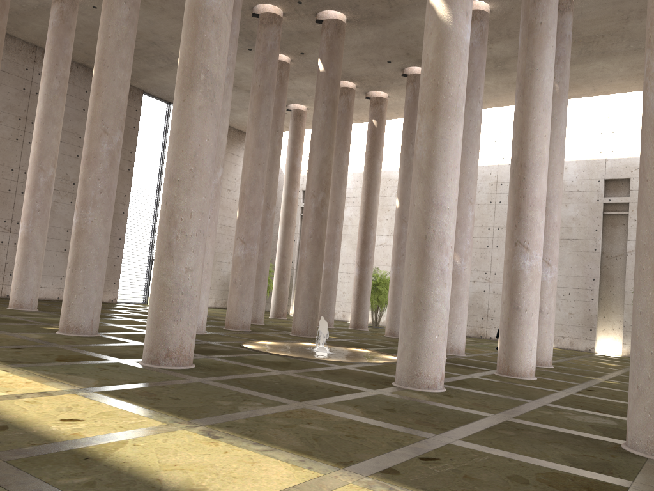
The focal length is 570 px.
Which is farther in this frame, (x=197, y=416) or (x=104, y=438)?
(x=197, y=416)

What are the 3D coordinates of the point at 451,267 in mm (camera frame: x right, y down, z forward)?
(2059, 365, 9387)

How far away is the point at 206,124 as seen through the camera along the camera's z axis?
9270 mm

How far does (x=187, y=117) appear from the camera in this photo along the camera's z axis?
362 inches

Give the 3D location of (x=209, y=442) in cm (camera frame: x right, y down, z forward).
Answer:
(-103, 172, 497)

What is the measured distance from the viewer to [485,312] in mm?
26390

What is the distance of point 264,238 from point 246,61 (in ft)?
24.4

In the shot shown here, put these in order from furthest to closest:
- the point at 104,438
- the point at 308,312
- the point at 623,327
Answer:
the point at 623,327, the point at 308,312, the point at 104,438

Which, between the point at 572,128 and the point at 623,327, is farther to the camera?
the point at 572,128

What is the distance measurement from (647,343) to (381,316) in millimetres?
21642

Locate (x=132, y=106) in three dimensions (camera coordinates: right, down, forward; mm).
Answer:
(-9431, -6737, 27467)

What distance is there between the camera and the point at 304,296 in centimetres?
1766

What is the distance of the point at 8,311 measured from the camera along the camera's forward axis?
16.7 meters

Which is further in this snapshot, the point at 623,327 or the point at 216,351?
the point at 623,327

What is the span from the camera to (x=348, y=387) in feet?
28.4

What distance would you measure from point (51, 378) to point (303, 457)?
13.2ft

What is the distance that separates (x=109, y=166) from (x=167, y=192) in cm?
408

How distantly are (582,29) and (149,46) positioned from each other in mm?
15940

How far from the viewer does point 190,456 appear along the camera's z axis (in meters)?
4.51

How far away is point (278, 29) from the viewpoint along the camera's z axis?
60.9 feet

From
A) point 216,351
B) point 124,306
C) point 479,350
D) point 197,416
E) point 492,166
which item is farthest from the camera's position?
point 492,166

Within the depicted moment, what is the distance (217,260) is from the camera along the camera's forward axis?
1273 inches

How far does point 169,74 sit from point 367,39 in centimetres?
1002
